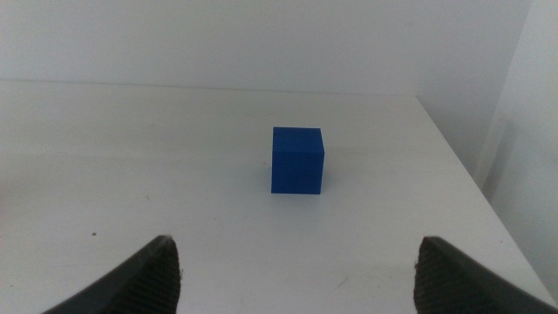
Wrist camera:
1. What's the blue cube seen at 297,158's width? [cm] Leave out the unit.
4.9
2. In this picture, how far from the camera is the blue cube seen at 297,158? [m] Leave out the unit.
0.378
